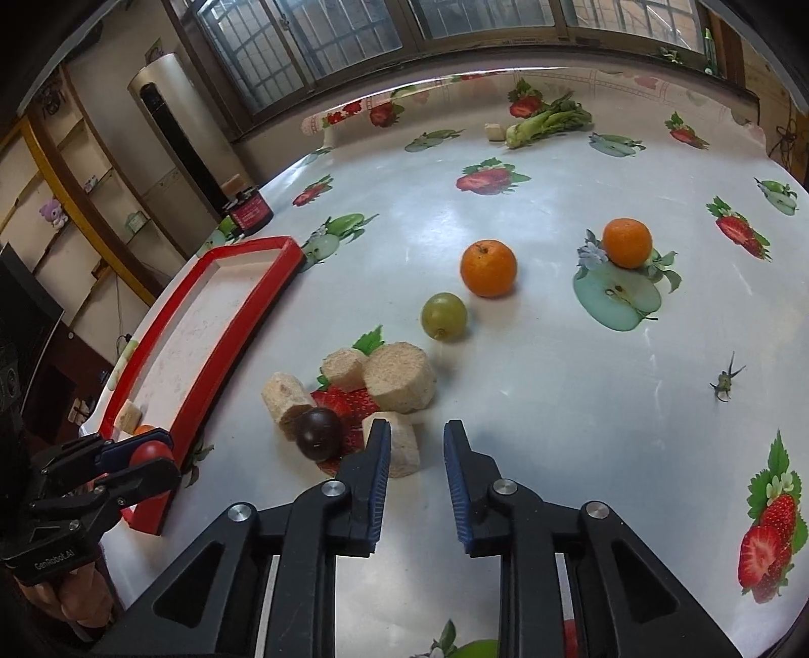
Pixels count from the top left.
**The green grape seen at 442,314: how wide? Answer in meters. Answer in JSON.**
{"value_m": 0.025}

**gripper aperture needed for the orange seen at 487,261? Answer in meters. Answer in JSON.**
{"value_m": 0.034}

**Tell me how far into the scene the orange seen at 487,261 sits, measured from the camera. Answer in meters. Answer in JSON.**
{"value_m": 0.169}

